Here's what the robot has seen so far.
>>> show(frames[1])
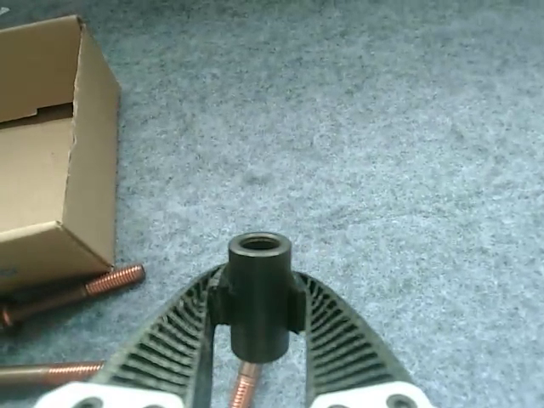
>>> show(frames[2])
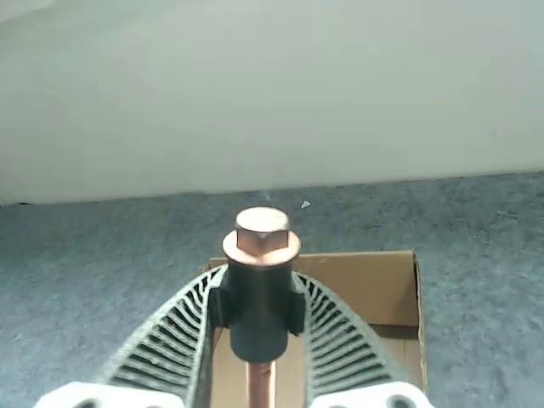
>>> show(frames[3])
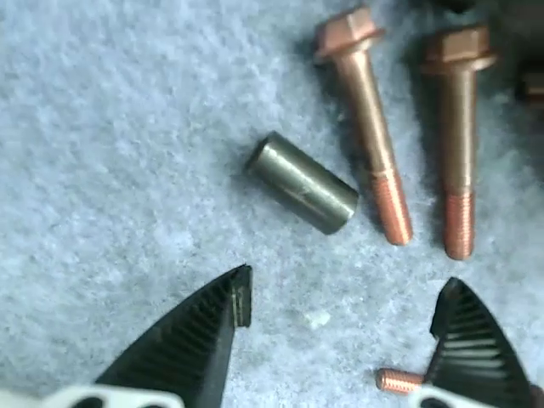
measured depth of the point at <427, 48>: 10.9cm
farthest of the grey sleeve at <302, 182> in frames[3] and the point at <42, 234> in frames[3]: The point at <42, 234> in frames[3]
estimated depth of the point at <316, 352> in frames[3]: 15.8cm
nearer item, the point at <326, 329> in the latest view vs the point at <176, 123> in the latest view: The point at <176, 123> in the latest view
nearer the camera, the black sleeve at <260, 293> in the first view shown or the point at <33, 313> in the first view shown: The black sleeve at <260, 293> in the first view shown
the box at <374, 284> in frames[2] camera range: 25.3cm
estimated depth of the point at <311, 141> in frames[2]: 39.9cm
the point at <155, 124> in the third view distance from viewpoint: 12.2cm
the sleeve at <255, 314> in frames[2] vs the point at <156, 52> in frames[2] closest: The sleeve at <255, 314> in frames[2]
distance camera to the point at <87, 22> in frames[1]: 32.6cm
